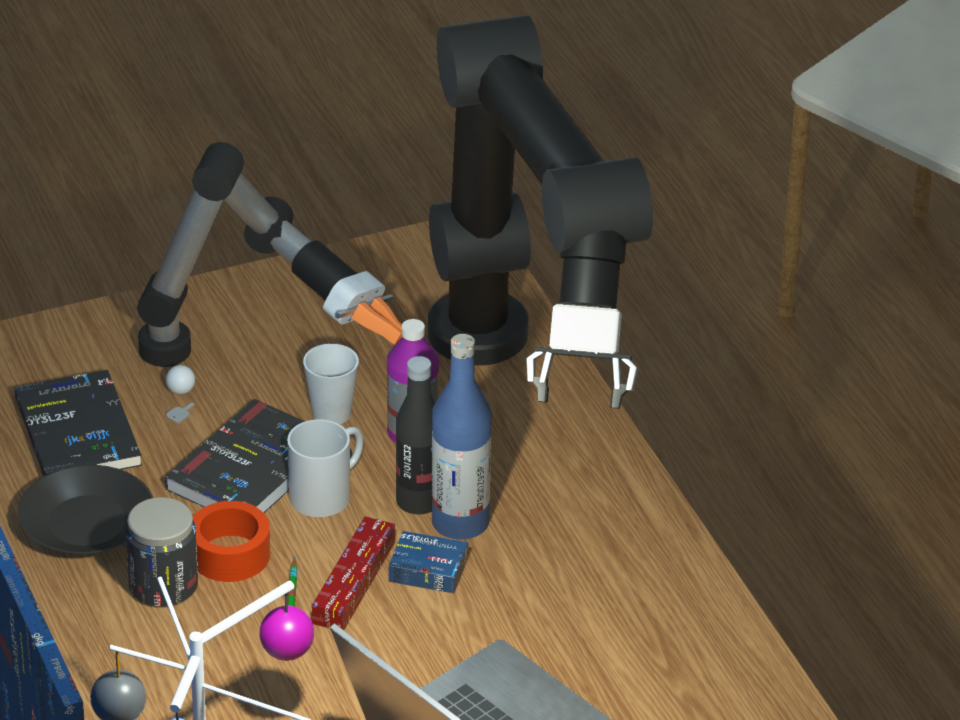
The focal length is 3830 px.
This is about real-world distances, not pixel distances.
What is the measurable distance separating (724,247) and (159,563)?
197.8 centimetres

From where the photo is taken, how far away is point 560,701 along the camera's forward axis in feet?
15.625

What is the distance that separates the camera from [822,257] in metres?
6.575

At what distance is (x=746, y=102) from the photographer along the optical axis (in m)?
6.935

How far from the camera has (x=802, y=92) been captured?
615.6 cm

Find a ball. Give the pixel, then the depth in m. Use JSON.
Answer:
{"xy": [118, 696], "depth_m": 4.541}

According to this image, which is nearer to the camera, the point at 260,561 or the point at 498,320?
the point at 260,561

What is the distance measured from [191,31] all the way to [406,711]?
2.757 meters

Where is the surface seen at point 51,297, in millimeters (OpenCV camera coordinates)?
(-722, -105, 6461)

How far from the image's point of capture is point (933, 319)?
21.141 ft

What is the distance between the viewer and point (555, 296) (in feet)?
21.260

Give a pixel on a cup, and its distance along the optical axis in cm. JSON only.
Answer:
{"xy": [331, 381], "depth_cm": 513.3}

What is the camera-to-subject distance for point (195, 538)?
488.0cm

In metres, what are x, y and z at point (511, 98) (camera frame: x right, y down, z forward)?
(0.041, -0.336, 4.930)

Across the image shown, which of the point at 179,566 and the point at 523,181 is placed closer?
the point at 179,566

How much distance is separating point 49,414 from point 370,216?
1559 mm

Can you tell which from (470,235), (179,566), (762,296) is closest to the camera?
(179,566)

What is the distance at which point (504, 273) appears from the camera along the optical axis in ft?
17.248

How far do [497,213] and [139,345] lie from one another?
21.21 inches
